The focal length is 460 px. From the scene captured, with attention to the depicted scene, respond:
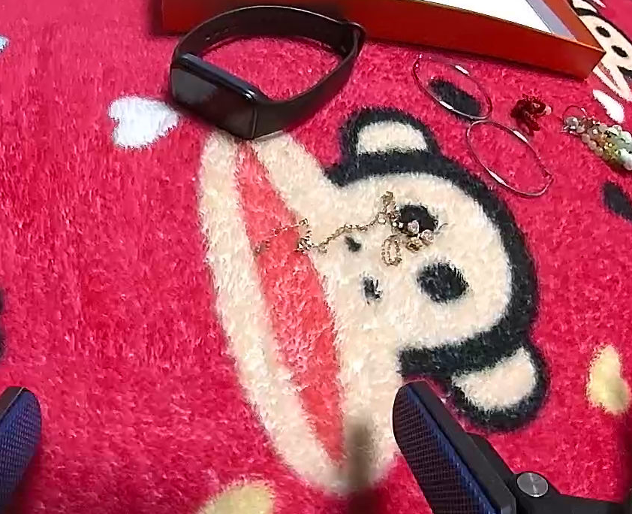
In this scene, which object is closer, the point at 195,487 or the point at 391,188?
the point at 195,487

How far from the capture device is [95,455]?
0.12m

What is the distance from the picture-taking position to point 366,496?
0.421 feet

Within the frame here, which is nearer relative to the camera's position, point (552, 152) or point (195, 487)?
point (195, 487)

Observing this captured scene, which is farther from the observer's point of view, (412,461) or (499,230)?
(499,230)

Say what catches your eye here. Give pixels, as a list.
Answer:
- gold chain [365,231]

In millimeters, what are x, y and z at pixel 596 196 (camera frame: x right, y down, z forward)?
(159, -32, 222)

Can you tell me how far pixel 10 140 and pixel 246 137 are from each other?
0.10m

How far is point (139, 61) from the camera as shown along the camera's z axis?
193mm

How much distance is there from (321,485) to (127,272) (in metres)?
0.09

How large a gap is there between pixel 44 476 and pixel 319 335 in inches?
3.84

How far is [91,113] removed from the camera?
173mm

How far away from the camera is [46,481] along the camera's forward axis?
0.354ft

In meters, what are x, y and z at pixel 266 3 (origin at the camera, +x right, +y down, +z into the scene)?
(-0.019, -0.124, 0.202)

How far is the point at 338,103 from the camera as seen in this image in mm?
202

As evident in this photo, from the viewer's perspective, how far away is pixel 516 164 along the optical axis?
8.37 inches

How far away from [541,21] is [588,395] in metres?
0.30

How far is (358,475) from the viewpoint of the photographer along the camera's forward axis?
13.1 cm
